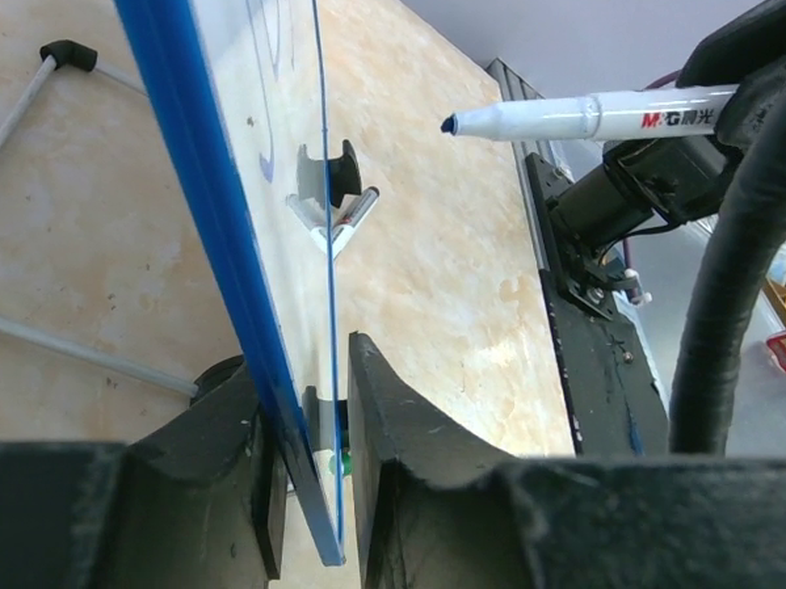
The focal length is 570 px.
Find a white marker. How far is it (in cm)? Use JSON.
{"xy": [621, 116], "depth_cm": 11.6}
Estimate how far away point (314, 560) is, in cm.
20.2
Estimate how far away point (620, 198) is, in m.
0.463
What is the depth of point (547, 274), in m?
0.451
